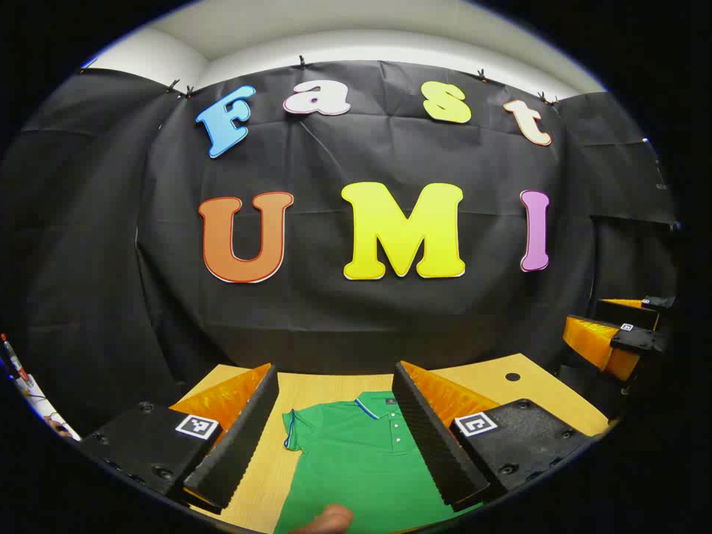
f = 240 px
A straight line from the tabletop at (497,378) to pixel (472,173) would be 73 centimetres long.
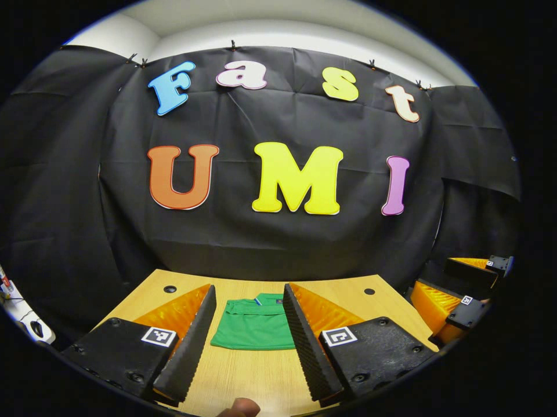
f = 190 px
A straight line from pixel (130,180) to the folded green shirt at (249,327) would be 79 centimetres long.
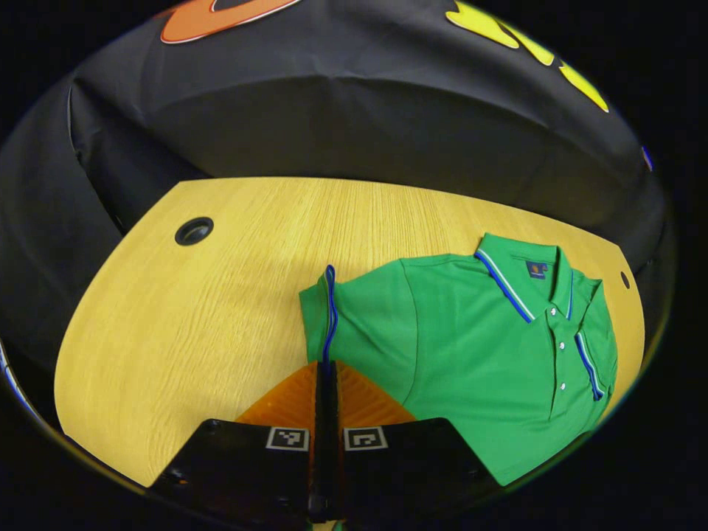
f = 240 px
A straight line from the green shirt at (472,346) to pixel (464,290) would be 6 centimetres long.
